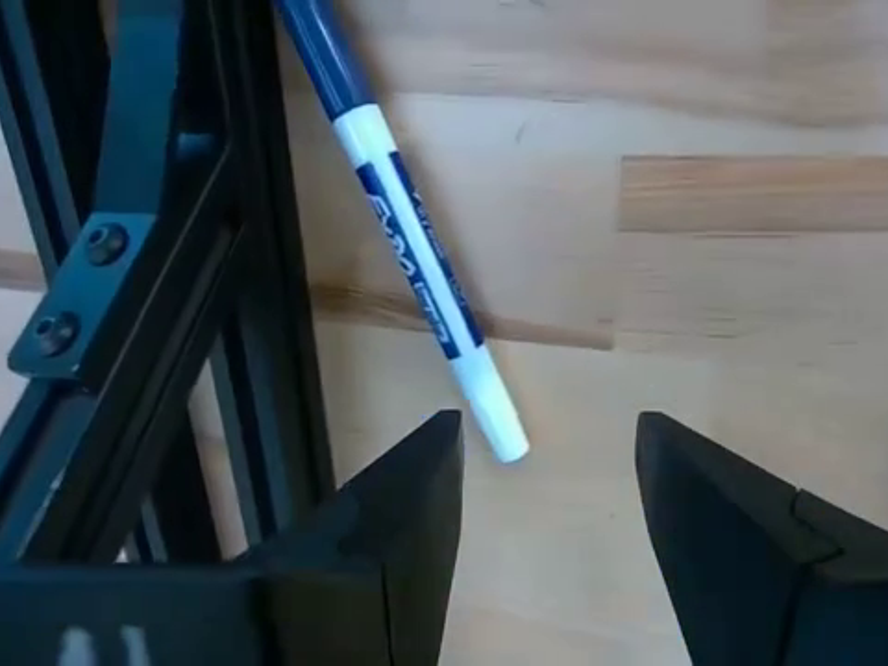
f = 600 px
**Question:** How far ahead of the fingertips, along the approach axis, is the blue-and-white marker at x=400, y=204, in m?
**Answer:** About 0.047 m.

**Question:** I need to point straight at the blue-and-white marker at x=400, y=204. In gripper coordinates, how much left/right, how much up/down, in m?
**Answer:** 0.035 m to the left, 0.037 m up.

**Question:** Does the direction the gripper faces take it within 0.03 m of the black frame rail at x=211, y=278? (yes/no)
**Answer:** No.

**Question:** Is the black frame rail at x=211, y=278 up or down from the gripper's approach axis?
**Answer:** Up.

